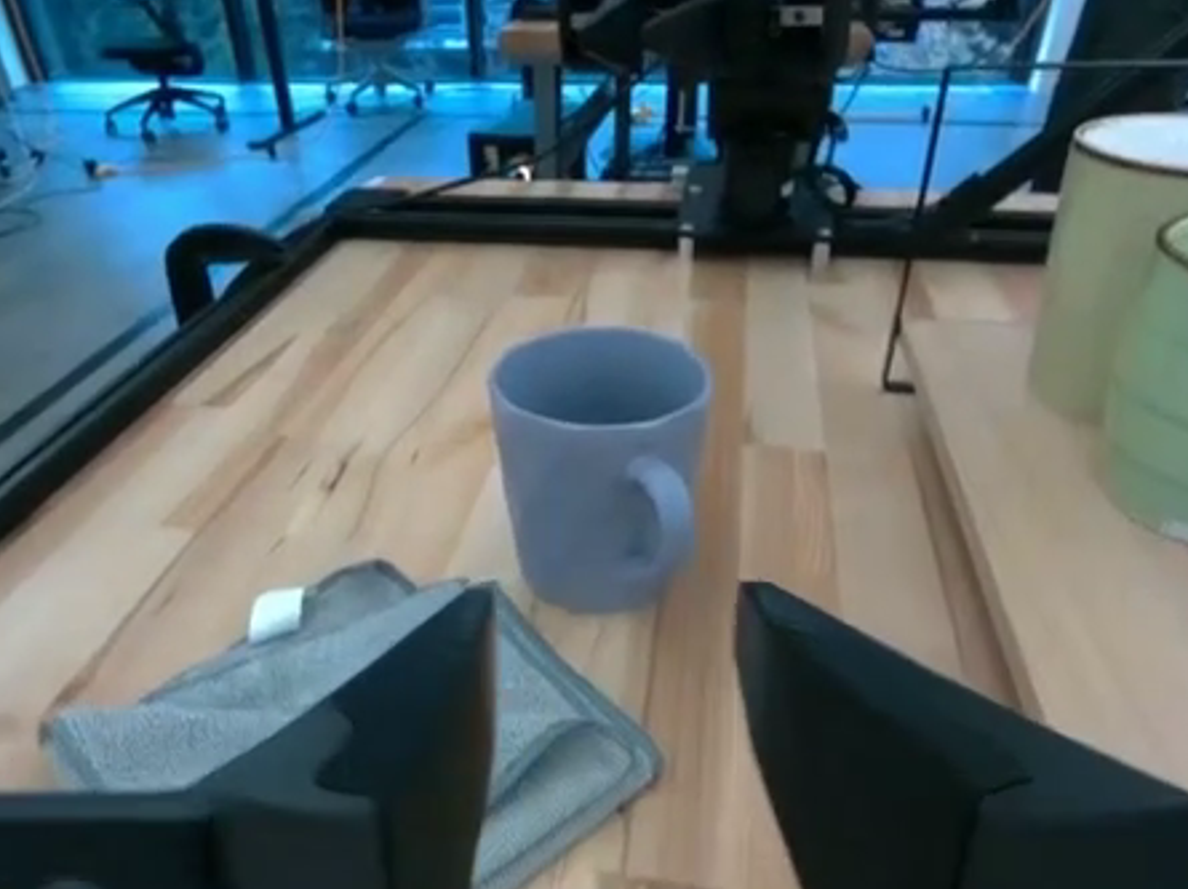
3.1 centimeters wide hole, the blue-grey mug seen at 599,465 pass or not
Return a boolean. False
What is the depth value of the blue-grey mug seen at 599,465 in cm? Approx. 32 centimeters
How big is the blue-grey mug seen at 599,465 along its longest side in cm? Approx. 12 centimeters
